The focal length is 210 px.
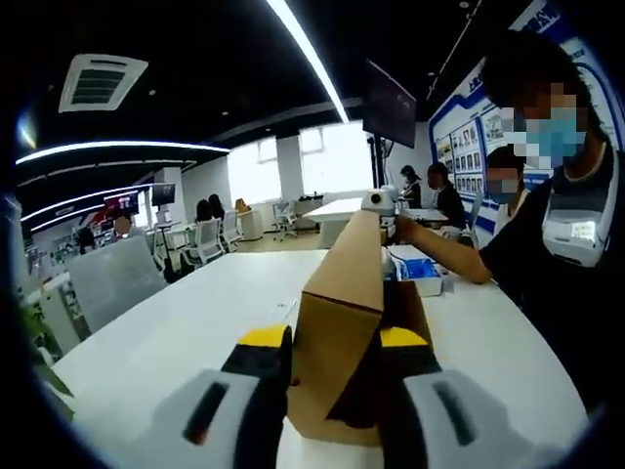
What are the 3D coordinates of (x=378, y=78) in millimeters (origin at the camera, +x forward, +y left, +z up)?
(709, -231, 711)

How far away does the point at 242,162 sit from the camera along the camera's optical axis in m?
4.93

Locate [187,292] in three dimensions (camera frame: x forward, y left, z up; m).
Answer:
(0.603, 0.508, -0.206)

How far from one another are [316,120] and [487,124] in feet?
12.25

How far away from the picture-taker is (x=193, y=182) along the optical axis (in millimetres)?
4996

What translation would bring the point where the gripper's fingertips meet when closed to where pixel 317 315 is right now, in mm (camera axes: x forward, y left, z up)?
(-33, 2, 14)

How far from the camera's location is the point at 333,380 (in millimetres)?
92

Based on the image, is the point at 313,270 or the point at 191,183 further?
the point at 191,183

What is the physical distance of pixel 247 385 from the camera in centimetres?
5.5

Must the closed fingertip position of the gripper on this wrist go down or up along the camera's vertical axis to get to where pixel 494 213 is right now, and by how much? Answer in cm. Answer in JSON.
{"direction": "up", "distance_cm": 30.7}

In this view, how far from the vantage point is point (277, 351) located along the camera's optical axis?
3.29 inches

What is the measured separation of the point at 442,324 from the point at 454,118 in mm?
3358

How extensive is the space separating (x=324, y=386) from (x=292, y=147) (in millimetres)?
5165

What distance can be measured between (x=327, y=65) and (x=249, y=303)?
3.04m

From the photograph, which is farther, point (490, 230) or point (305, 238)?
point (305, 238)

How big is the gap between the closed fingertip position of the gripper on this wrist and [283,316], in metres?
0.38

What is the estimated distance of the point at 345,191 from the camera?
15.341ft

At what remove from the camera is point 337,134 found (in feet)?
14.50

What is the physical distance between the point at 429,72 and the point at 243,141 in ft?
14.98

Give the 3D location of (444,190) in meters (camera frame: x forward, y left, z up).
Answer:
(1.789, -1.178, 0.461)

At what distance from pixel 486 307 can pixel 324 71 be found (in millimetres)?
2698

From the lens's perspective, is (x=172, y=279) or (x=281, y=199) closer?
(x=172, y=279)

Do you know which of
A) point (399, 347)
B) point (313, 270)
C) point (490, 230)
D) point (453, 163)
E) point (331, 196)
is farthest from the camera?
point (331, 196)

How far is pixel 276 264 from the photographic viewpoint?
32.77 inches

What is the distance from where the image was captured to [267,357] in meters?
0.08

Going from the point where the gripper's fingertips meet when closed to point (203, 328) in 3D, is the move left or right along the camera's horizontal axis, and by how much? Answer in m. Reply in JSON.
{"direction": "left", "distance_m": 0.305}

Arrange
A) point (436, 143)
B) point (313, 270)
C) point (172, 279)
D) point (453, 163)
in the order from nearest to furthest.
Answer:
1. point (313, 270)
2. point (172, 279)
3. point (453, 163)
4. point (436, 143)
